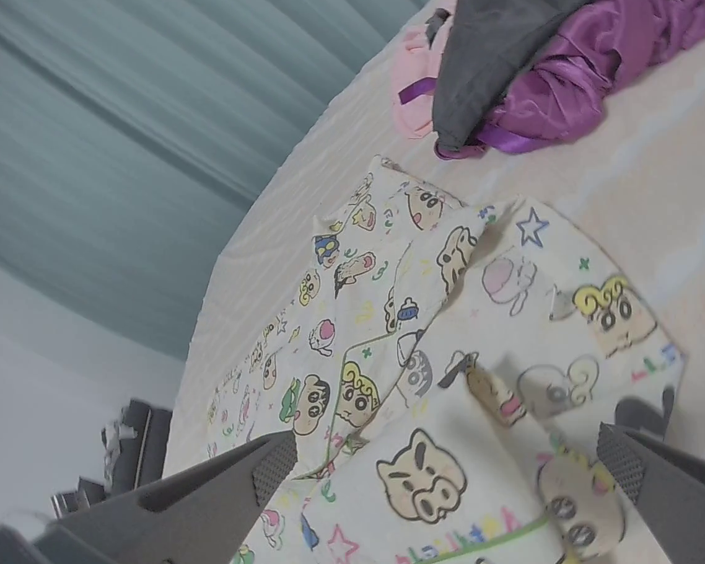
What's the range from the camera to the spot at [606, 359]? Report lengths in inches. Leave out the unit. 4.3
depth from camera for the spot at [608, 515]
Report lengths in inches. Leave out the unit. 3.1
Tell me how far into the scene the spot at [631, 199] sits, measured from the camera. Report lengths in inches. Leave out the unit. 5.0
